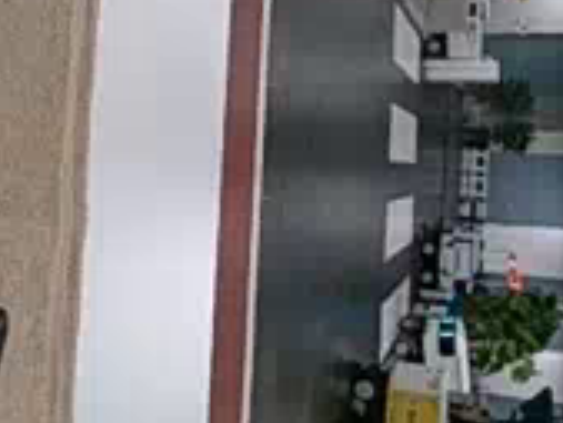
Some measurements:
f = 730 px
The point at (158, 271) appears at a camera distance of 21.0 inches.
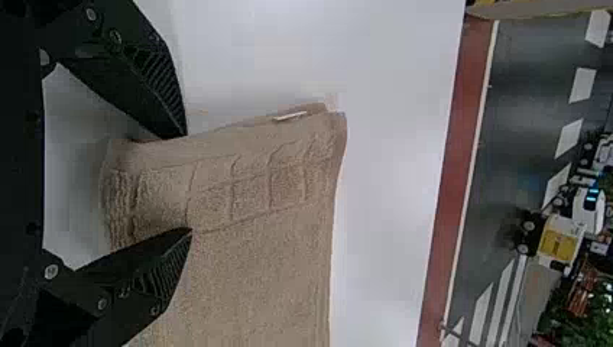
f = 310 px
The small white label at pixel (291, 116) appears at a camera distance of 9.2 inches.
